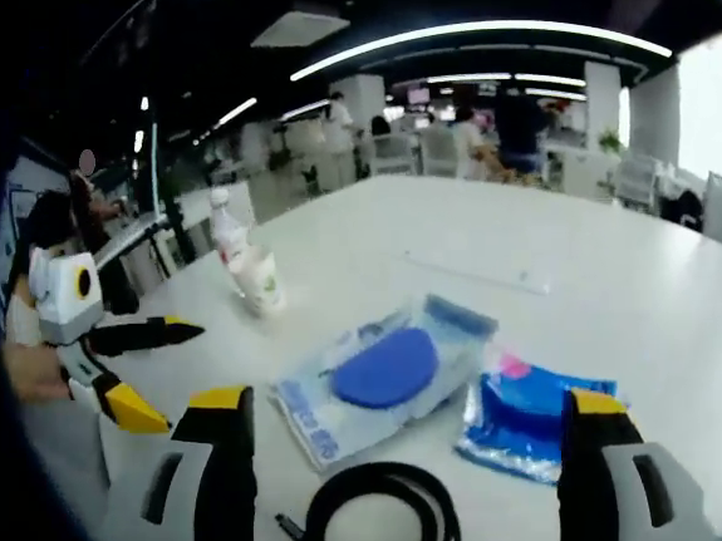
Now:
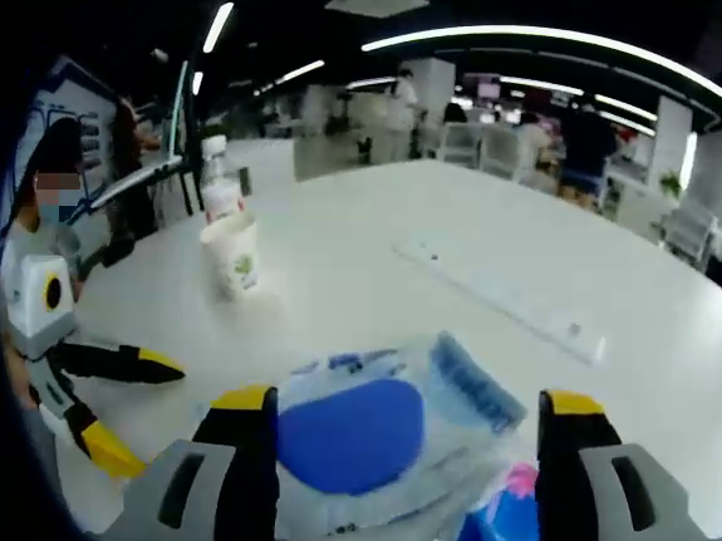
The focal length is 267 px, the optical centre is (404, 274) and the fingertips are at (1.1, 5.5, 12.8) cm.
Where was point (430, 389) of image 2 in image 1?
[431, 328]
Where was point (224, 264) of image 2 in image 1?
[255, 286]
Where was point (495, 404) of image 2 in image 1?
[476, 324]
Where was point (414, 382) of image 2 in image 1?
[421, 326]
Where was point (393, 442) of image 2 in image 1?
[417, 364]
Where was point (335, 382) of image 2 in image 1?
[366, 342]
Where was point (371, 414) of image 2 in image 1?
[396, 353]
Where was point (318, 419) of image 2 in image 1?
[361, 366]
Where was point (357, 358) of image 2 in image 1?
[376, 324]
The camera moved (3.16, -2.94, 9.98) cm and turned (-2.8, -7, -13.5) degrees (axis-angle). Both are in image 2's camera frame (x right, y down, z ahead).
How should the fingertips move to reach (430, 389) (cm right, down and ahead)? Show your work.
In image 1: (431, 328)
Lens distortion: too large to triangulate
Estimated depth ~ 17.8 cm
Right of the camera ~ 1.8 cm
Down from the camera ~ 8.3 cm
From the fingertips = (right, down, depth) - fingertips = (1.8, 8.3, 17.8) - (1.1, 5.5, 12.8) = (0.7, 2.8, 5.0) cm
Is that point where the fingertips would close? no
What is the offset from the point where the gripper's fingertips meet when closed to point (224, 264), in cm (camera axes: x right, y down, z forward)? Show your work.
In image 1: (255, 286)
Lens distortion: too large to triangulate
Estimated depth ~ 22.5 cm
Right of the camera ~ -18.3 cm
Down from the camera ~ -1.0 cm
From the fingertips = (right, down, depth) - fingertips = (-18.3, -1.0, 22.5) - (1.1, 5.5, 12.8) = (-19.4, -6.5, 9.7) cm
Is that point where the fingertips would close? no
